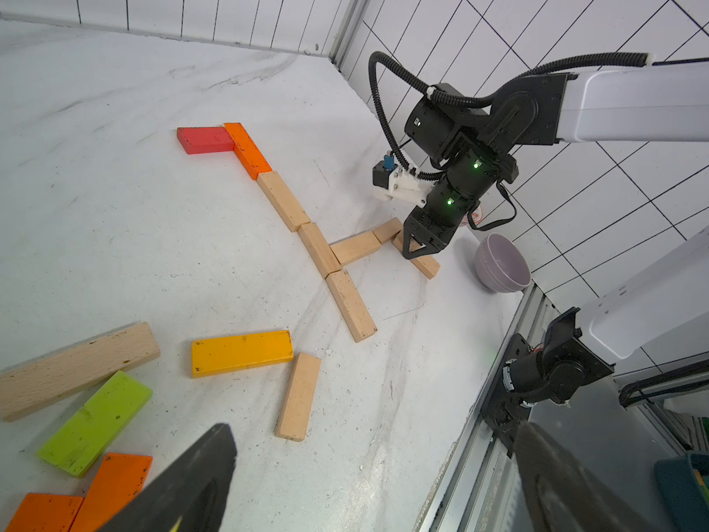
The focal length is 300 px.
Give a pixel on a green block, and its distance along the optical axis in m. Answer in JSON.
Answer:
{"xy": [95, 424], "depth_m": 0.221}

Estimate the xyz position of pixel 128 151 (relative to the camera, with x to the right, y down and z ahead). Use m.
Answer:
(-0.253, -0.120, 0.350)

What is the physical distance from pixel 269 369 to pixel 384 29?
73.7cm

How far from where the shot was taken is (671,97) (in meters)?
0.238

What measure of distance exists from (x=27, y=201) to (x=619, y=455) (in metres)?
0.876

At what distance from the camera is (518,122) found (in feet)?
0.962

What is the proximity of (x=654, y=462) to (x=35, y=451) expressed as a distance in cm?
89.5

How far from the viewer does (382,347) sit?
0.387m

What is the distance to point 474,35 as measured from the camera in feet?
1.923

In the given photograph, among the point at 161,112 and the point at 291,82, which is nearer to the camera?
the point at 161,112

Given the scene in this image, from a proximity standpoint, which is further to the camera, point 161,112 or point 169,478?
point 161,112

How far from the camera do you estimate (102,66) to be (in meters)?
0.388

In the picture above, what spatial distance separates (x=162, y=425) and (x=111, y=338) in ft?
0.251

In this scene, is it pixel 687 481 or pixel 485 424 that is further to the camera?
pixel 687 481

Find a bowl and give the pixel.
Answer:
(503,269)

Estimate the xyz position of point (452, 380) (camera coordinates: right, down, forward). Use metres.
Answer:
(0.141, 0.152, 0.419)

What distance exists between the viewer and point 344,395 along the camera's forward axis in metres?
0.331

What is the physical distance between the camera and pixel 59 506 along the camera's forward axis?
19.6 cm

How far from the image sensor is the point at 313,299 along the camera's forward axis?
37.4 centimetres
